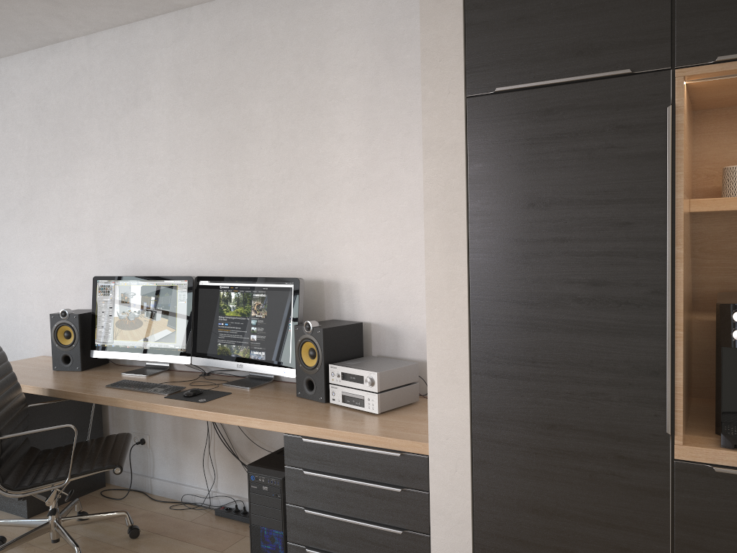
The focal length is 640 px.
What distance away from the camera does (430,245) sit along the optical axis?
2134 millimetres

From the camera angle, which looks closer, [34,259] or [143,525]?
[143,525]

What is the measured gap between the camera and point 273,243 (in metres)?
3.20

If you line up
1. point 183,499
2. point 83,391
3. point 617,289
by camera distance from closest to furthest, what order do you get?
point 617,289
point 83,391
point 183,499

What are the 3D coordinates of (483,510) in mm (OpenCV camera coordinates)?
(378, 772, 2104)

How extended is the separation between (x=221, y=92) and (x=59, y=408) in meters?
1.98

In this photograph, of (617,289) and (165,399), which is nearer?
(617,289)

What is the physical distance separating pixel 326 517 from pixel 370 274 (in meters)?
1.07

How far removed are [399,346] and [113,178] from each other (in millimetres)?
2044

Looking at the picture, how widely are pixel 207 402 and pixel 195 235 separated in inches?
40.1

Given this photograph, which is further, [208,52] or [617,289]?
[208,52]

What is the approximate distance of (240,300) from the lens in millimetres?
3154

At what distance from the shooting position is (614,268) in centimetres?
186

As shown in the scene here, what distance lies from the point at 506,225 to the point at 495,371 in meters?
0.47

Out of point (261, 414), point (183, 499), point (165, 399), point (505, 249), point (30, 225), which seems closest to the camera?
point (505, 249)

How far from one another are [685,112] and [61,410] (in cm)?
341

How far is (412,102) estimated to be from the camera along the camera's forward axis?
2783 mm

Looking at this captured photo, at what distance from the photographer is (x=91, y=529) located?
3.28 metres

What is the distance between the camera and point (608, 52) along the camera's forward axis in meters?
1.83

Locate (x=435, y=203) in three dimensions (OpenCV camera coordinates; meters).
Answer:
(0.22, -0.24, 2.12)

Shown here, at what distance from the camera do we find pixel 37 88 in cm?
402

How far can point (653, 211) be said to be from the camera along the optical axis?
1798 millimetres

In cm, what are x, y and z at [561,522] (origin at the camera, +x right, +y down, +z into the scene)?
(60, 76, 198)
